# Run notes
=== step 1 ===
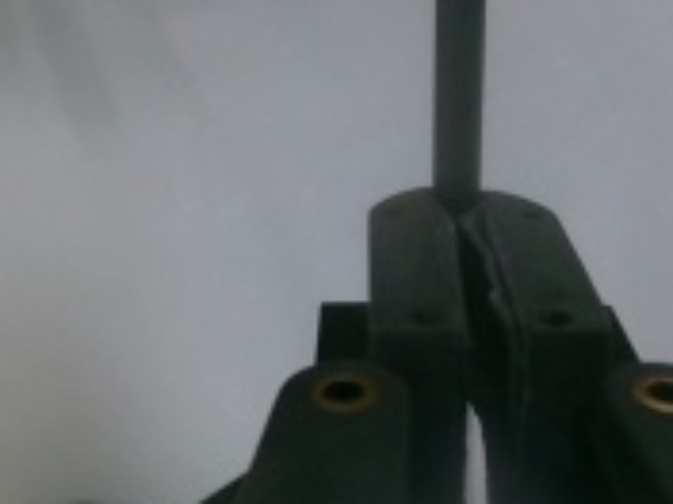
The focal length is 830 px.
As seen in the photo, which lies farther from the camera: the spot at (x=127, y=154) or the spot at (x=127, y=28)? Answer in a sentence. Ranking the spot at (x=127, y=154) and the spot at (x=127, y=28) by depth, the farther comes out as the spot at (x=127, y=28).
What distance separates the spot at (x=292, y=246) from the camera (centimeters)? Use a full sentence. The distance between the camera and the spot at (x=292, y=246) comes out to 24.8cm.
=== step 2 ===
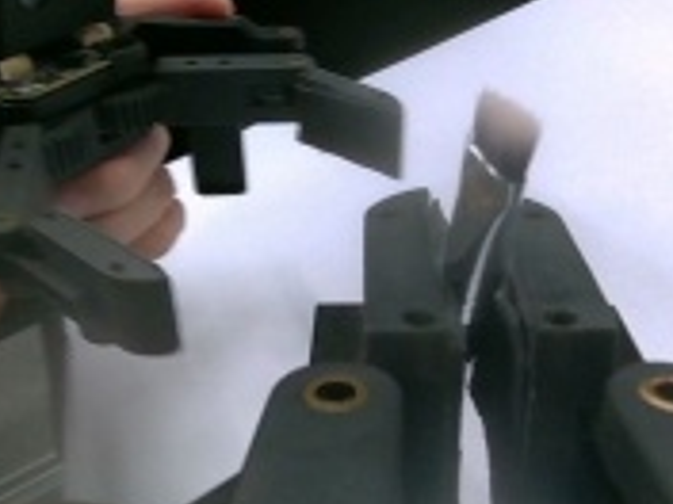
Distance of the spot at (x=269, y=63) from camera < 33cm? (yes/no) Yes.
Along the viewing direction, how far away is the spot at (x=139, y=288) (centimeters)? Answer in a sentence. The spot at (x=139, y=288) has a depth from the camera of 17.4cm.
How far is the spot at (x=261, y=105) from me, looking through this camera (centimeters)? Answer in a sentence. The estimated depth of the spot at (x=261, y=105) from the camera is 25.4cm.
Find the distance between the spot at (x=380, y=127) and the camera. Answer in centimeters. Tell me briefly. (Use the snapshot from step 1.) The camera is separated from the spot at (x=380, y=127) by 27.1cm.
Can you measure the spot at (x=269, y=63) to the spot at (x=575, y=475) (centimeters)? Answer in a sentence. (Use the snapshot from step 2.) The real-world distance between the spot at (x=269, y=63) and the spot at (x=575, y=475) is approximately 19.8cm.
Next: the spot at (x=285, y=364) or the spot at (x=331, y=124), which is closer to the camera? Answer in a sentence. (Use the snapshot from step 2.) Measured from the camera, the closer of the spot at (x=285, y=364) and the spot at (x=331, y=124) is the spot at (x=331, y=124).
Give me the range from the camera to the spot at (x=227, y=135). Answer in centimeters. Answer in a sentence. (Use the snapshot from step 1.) The camera sees the spot at (x=227, y=135) at a depth of 28.4cm.
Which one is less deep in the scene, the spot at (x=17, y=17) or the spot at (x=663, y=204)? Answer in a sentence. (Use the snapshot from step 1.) Of the spot at (x=17, y=17) and the spot at (x=663, y=204), the one in front from the camera's view is the spot at (x=663, y=204).
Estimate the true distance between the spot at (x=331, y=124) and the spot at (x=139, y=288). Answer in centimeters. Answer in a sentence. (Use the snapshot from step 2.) In the real scene, the spot at (x=331, y=124) and the spot at (x=139, y=288) are separated by 9.8cm, point to point.
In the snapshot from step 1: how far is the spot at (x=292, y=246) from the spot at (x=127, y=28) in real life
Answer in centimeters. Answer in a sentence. The actual distance between the spot at (x=127, y=28) and the spot at (x=292, y=246) is close to 14.5cm.
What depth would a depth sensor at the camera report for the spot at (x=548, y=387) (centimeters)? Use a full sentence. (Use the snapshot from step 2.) The distance between the camera and the spot at (x=548, y=387) comes out to 7.7cm.
